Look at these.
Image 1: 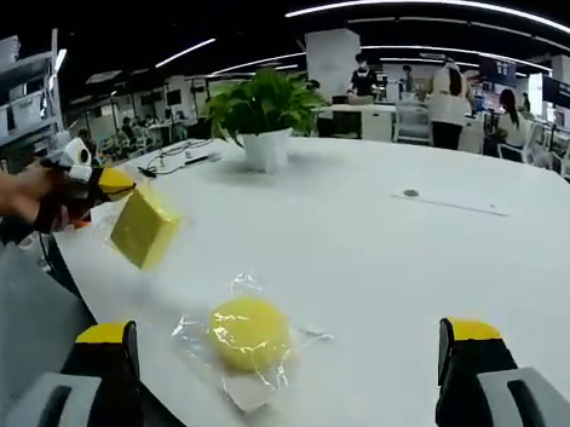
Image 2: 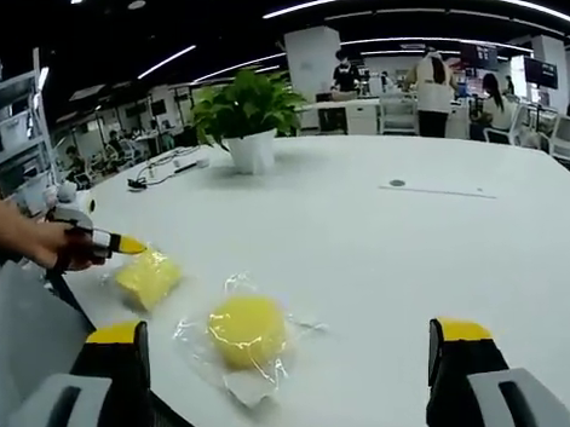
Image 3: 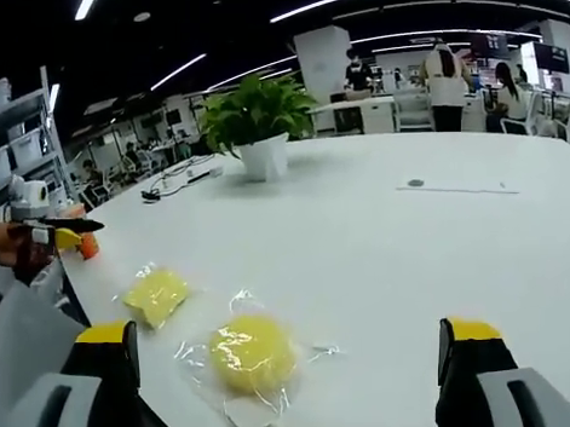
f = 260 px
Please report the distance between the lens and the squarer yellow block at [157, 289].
approximately 33.1 cm
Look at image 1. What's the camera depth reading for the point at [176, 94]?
approximately 519.4 cm
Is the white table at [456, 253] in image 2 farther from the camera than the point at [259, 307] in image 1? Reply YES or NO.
YES
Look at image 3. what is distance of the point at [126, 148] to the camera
approximately 539.5 cm
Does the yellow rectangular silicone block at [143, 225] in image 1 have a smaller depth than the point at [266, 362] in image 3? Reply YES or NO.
NO
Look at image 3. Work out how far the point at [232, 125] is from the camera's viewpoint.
approximately 70.1 cm
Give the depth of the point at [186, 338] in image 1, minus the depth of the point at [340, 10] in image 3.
-351.2 cm
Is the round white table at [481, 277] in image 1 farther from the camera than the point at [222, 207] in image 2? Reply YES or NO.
NO
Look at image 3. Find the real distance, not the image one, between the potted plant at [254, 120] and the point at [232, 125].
approximately 7.1 cm
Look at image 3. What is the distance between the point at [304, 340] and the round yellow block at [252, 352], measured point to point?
approximately 6.7 cm
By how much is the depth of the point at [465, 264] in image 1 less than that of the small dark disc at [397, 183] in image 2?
26.5 cm
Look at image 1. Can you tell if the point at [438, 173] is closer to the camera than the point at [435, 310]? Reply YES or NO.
NO
